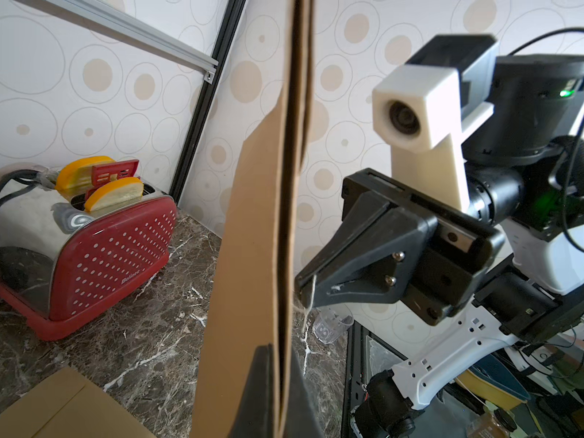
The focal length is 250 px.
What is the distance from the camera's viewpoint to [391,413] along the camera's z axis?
1.510 ft

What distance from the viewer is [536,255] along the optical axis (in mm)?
277

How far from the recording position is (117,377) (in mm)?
367

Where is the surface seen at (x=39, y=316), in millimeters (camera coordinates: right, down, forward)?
(-380, 137, 339)

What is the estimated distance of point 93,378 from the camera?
350 millimetres

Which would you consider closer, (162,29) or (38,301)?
(38,301)

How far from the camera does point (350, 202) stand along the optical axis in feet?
0.630

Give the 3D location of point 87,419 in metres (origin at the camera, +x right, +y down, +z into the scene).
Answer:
(-0.275, 0.252, 0.307)

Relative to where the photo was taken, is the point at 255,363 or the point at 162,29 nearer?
the point at 255,363

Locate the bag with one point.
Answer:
[248, 247]

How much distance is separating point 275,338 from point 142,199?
1.445 ft

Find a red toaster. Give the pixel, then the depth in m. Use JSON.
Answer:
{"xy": [107, 258], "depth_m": 0.370}

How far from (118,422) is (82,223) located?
10.37 inches

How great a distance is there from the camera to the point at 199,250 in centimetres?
69.3

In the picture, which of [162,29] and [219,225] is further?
[219,225]

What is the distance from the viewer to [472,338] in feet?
1.372

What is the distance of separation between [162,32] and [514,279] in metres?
0.765

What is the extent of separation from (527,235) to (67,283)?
54.2 centimetres

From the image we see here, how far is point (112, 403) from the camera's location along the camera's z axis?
0.330 metres
